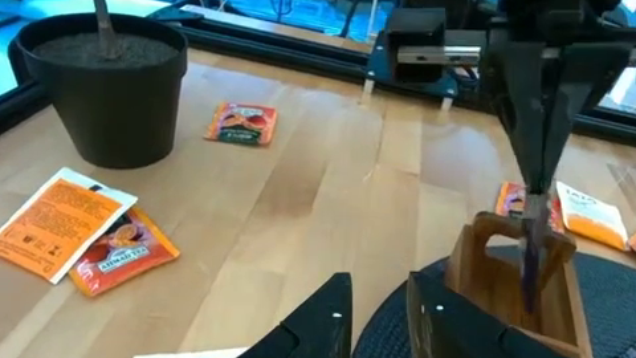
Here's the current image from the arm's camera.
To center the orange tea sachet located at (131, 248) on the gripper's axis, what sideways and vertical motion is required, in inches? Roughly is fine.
6 to the left and 3 down
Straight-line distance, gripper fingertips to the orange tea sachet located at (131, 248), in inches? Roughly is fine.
10
